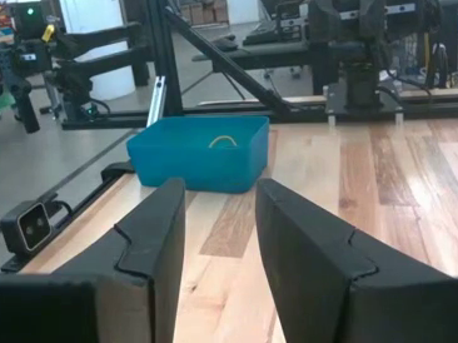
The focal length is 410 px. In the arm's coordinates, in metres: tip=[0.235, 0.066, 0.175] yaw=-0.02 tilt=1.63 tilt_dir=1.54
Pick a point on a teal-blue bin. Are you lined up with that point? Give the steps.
Teal-blue bin: at (208, 150)
Spot straight below the gripper: below the image
Offset right in the image ≈ 0.005 m
Offset up in the image ≈ 0.386 m
Image right, in the arm's axes = (cos(yaw), sin(yaw)) = (cos(-0.02), sin(-0.02)) = (1.000, -0.020)
Image up, in the arm's axes = (-sin(yaw), cos(yaw)) = (0.020, 1.000)
Move = offset right · image right + offset up · image up = 0.005 · (1.000, -0.020) + 0.386 · (0.020, 1.000) = (0.013, 0.386) m
Target = tip + move = (0.235, 0.066) + (0.013, 0.386) = (0.248, 0.452) m
Distance to move = √(0.013² + 0.386²) = 0.386 m
Lined up (within 0.02 m)? 0.386 ≥ 0.02, so no
